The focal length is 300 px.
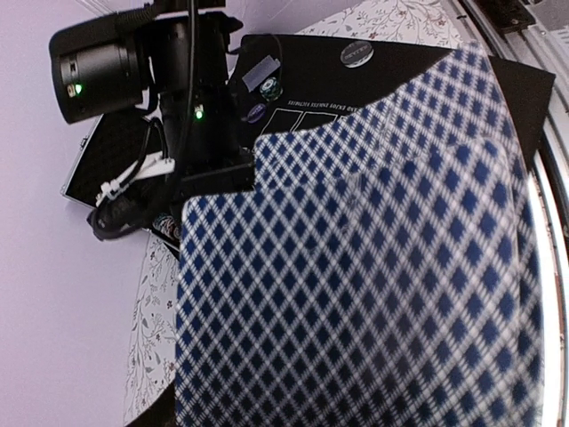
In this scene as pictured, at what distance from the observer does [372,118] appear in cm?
6.5

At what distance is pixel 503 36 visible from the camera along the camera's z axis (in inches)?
12.10

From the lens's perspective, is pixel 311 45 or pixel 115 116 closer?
pixel 115 116

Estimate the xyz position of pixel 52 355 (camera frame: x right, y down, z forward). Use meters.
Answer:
(-0.438, 0.277, 0.415)

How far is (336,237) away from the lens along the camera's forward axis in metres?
0.053

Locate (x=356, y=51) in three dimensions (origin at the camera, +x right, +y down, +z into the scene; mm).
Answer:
(128, -275, 469)

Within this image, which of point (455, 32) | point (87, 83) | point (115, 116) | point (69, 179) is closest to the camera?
point (87, 83)

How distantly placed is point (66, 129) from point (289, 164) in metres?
0.667

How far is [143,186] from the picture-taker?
0.208 metres

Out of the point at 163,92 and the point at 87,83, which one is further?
the point at 163,92

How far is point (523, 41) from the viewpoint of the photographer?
0.285m

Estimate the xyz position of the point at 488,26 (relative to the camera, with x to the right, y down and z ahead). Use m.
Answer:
(0.315, -0.280, 0.330)

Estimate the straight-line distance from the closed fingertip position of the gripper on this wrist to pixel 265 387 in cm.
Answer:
4.6

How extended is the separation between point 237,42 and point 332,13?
0.918 ft

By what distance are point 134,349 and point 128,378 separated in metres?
0.071

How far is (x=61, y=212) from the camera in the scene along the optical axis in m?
0.497

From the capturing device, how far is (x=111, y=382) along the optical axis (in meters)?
0.498

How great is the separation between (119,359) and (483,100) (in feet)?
2.313

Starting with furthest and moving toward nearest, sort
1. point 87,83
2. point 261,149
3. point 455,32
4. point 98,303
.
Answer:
point 98,303, point 455,32, point 87,83, point 261,149

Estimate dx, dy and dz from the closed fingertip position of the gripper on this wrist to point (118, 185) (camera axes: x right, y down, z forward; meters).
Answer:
(-0.123, -0.070, 0.111)

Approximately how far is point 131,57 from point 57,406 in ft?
2.053

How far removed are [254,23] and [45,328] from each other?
835 millimetres

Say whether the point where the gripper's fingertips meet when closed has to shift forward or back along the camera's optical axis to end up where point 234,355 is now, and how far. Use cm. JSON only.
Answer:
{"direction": "back", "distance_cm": 3.8}

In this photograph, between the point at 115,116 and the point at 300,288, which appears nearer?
the point at 300,288

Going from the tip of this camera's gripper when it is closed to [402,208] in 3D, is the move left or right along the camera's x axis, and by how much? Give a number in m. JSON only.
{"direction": "right", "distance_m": 0.020}

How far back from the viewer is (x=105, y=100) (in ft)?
0.548

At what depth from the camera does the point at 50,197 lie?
0.480 meters
